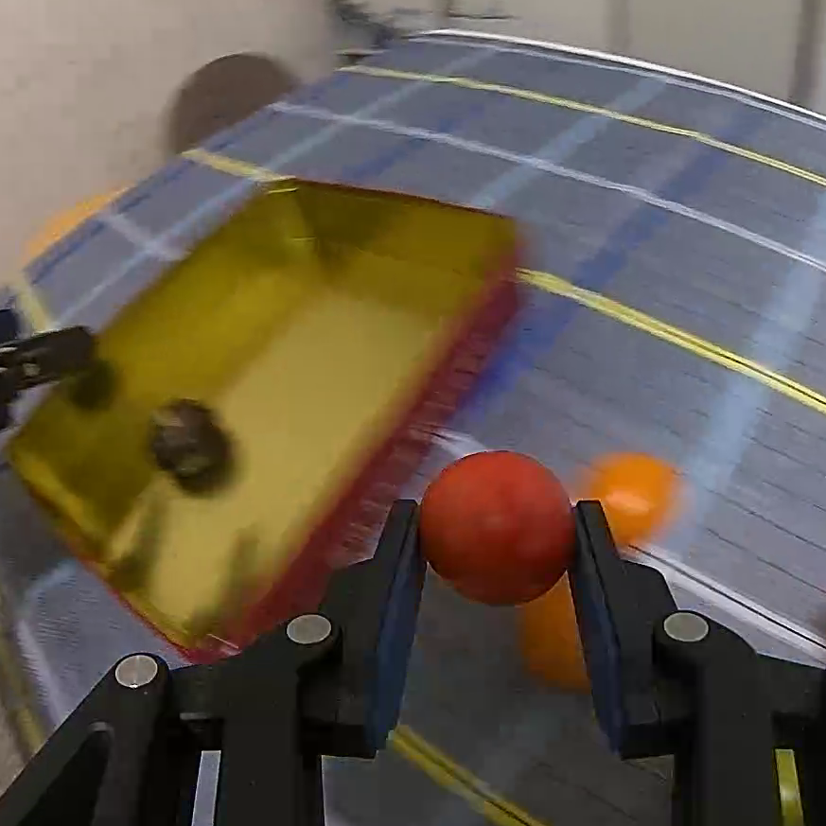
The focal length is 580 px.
Q: Measure the width of the red tomato @ (497, 518) from the image. No need to be exact.
A: Side to side, the width of the red tomato @ (497, 518) is about 29mm.
Q: Give me the direct distance from the red tomato @ (497, 518) to the dark wrinkled fruit @ (192, 449). No need to be exact.
A: The direct distance between the red tomato @ (497, 518) and the dark wrinkled fruit @ (192, 449) works out to 193mm.
